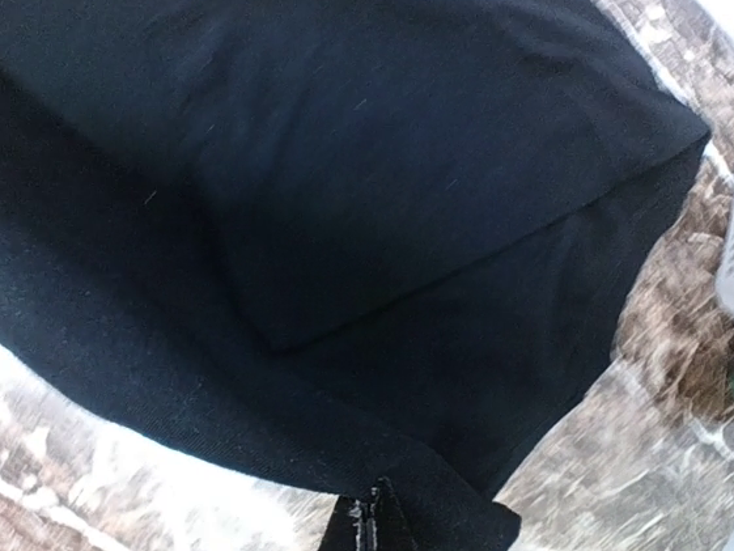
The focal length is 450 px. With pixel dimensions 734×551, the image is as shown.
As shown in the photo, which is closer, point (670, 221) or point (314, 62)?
point (314, 62)

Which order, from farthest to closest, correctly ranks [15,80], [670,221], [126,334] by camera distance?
1. [670,221]
2. [15,80]
3. [126,334]

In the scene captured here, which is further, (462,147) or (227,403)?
(462,147)

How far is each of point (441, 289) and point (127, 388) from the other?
0.492 feet

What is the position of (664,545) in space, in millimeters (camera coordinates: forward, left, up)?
(258, -236, -216)

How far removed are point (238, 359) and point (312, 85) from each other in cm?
13.7

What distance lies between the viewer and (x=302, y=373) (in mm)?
206

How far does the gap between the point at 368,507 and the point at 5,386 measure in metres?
0.223

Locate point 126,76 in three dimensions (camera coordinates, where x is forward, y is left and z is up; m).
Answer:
(0.196, 0.126, 0.104)

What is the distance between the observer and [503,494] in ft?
0.762

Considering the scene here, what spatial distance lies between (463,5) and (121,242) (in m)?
0.219

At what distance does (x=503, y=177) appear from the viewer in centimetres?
21.8

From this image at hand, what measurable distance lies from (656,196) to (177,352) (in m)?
0.285

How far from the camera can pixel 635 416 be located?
0.250 m

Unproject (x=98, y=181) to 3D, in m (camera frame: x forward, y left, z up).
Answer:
(0.190, 0.132, 0.046)

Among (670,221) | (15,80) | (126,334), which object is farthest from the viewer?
(670,221)

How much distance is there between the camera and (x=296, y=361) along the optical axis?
206 mm

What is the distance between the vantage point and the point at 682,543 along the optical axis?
0.263m

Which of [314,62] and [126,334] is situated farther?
[314,62]

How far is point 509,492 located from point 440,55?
9.88 inches

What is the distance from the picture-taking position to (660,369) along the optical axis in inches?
10.03

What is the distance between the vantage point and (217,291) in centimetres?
20.1

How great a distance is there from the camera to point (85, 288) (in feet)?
0.512
